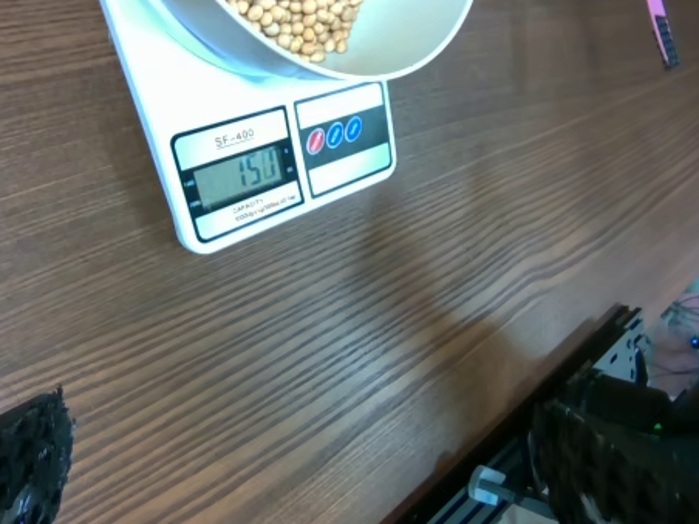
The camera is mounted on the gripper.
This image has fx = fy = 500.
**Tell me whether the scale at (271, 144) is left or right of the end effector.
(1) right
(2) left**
2

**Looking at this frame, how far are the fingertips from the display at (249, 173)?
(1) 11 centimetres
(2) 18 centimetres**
2

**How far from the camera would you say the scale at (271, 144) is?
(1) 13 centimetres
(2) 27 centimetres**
2

